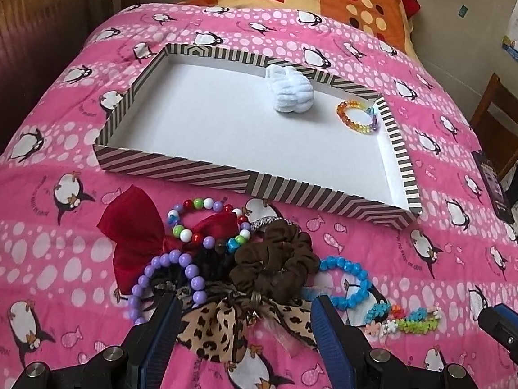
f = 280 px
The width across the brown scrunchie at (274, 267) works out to 5 cm.
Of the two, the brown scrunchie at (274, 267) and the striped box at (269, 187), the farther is the striped box.
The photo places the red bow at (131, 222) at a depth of 20 cm.
